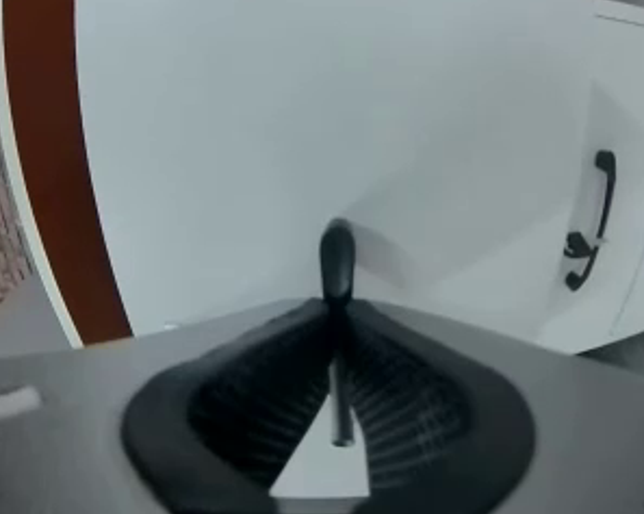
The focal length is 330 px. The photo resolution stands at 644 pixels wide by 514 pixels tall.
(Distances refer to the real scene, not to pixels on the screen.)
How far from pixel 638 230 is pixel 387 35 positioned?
0.950 feet

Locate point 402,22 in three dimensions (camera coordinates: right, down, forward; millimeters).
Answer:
(23, -63, 73)

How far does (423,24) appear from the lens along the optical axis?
7.3 cm

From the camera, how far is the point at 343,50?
0.255 ft

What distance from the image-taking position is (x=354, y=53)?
0.078 meters

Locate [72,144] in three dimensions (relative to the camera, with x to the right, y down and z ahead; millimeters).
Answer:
(-159, -59, 172)

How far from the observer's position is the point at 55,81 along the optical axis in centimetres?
14.4

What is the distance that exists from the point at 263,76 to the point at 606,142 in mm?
234

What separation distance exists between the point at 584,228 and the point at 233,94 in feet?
0.841

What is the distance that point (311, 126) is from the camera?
0.090 m

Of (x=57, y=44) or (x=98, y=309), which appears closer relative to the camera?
(x=57, y=44)

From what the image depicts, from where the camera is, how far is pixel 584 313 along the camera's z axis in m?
0.257

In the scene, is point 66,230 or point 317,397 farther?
point 66,230

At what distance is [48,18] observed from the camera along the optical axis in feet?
0.398

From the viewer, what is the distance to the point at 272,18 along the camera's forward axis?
72 millimetres

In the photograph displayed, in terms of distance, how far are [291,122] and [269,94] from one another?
1.1cm

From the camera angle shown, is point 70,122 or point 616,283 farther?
point 616,283

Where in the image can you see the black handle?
(332, 254)
